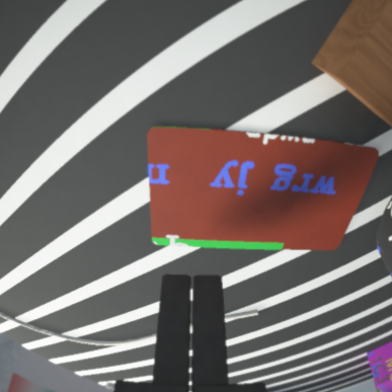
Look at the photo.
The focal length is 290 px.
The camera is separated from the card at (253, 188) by 0.106 m.
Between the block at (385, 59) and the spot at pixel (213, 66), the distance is 0.049 m.
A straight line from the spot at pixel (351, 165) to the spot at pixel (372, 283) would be 0.090 m long.
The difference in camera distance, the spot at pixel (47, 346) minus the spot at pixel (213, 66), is 0.124 m.
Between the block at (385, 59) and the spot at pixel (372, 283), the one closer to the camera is the block at (385, 59).
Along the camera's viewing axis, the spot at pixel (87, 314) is 0.165 m out.
